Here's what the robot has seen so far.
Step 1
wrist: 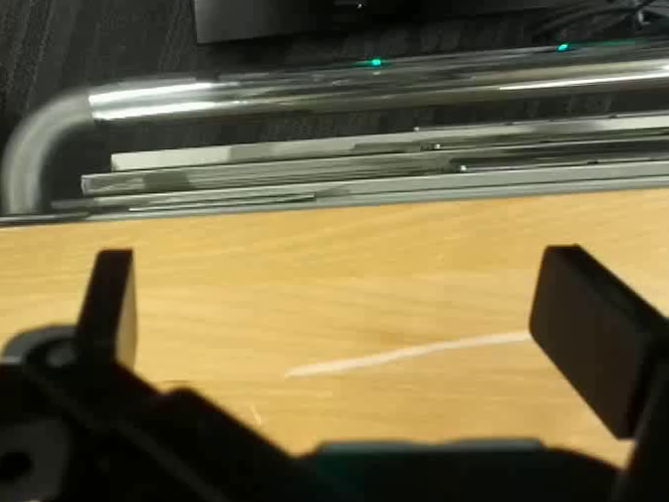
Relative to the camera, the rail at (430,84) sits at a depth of 33.7 cm.
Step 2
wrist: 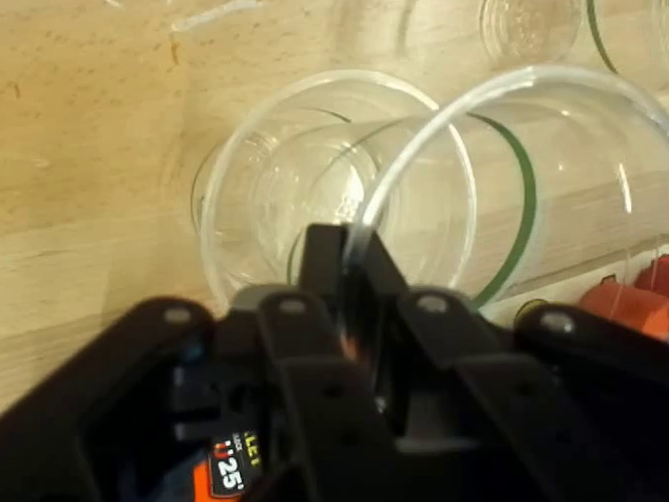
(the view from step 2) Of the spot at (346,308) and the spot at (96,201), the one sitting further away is the spot at (96,201).
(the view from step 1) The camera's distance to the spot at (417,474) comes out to 9.4 cm.
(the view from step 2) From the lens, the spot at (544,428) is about 9.7 cm away.
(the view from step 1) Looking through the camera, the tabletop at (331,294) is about 31.6 cm away.
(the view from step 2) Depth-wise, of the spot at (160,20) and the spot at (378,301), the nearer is the spot at (378,301).
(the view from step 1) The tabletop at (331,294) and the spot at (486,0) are 89.6 cm apart.
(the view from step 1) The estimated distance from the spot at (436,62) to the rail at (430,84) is 1.1 cm.
